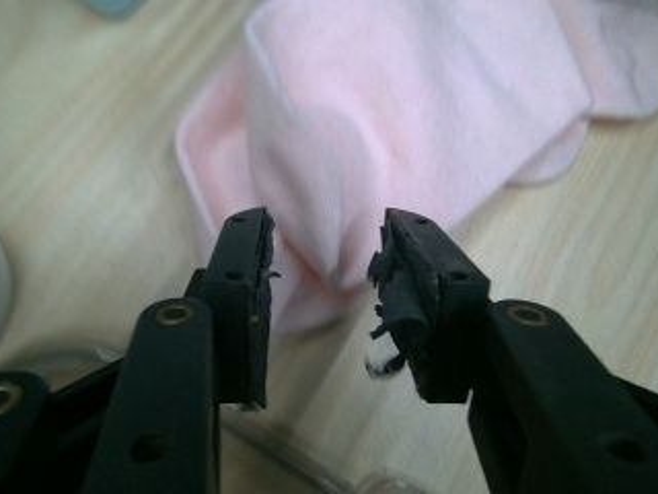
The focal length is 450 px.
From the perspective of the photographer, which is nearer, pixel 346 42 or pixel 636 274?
pixel 346 42

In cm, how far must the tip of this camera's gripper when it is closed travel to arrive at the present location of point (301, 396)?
3.4

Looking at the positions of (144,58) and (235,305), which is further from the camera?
(144,58)

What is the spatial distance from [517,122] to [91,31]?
13.3 centimetres

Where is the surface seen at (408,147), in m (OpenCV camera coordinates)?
(0.021, -0.026, 0.119)

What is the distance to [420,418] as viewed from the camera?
12.2cm

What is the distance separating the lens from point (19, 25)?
0.133 metres

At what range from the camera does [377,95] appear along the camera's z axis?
0.390 ft

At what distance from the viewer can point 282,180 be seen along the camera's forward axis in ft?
0.329

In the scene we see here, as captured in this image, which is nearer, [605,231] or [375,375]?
[375,375]

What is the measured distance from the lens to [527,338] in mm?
66

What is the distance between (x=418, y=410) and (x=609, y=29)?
14.3 cm

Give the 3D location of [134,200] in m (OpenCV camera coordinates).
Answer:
(-0.056, -0.013, 0.125)

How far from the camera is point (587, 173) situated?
0.487ft

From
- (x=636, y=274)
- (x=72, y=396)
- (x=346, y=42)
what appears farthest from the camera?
(x=636, y=274)

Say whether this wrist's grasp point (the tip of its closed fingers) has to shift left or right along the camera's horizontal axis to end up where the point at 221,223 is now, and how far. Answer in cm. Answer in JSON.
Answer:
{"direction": "left", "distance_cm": 3.0}

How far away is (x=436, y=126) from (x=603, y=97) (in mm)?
70

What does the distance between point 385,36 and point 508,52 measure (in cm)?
4.1

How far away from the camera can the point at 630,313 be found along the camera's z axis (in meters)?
0.139

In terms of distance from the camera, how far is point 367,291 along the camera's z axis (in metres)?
0.128

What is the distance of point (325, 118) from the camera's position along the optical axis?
0.358 feet

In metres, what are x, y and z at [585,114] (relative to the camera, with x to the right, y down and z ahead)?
(0.082, -0.043, 0.149)

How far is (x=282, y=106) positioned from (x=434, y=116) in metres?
0.048

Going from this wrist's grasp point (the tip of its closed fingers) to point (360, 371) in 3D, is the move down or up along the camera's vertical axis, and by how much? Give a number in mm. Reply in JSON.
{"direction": "down", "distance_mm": 27}

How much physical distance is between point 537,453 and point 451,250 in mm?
38

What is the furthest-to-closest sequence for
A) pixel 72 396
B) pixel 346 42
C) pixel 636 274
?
pixel 636 274 > pixel 346 42 > pixel 72 396

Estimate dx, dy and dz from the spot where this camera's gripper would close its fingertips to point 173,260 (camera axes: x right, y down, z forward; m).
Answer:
(-0.045, -0.004, 0.008)
